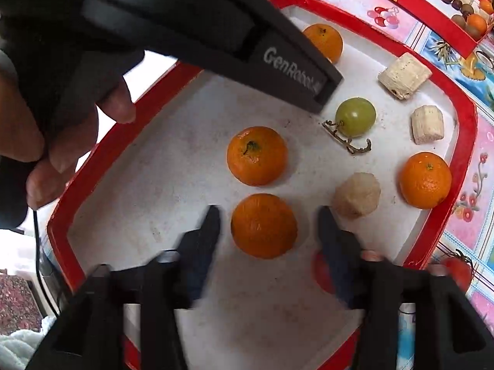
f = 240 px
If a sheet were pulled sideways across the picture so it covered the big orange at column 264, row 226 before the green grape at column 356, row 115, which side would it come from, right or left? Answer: Left.
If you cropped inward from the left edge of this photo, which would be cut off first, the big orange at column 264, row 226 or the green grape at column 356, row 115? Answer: The big orange.
